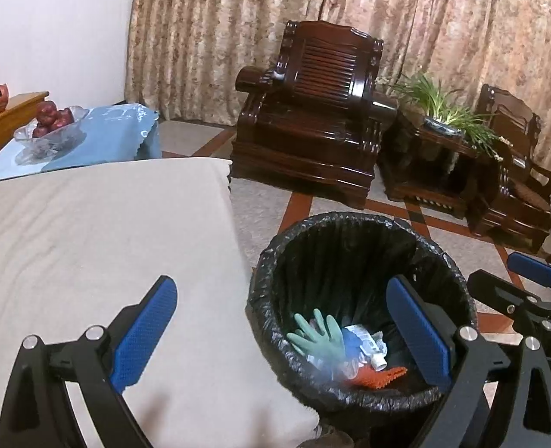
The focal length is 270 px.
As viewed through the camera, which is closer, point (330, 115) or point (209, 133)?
point (330, 115)

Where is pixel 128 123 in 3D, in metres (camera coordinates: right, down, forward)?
(-0.523, -0.344, 0.782)

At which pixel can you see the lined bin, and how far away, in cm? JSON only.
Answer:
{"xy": [359, 312], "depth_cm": 53.5}

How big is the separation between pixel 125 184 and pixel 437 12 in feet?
7.372

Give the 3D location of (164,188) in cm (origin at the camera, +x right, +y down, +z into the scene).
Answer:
(-22.5, -7.0, 50.2)

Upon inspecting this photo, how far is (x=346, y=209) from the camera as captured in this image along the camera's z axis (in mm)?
1432

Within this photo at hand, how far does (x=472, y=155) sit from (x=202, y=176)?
161.4cm

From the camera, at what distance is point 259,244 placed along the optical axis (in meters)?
1.143

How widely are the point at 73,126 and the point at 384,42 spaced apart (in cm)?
187.3

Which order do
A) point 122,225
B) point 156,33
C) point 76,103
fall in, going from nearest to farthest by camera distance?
point 122,225, point 76,103, point 156,33

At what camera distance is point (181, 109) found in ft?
7.188

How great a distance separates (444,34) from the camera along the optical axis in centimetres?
129.4

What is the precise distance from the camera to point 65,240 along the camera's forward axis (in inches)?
13.70

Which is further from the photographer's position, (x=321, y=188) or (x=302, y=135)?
(x=321, y=188)

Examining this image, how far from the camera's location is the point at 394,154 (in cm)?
162.8

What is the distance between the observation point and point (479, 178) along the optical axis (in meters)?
1.398

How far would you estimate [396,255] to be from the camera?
0.448 metres

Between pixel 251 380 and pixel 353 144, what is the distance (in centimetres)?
124.7
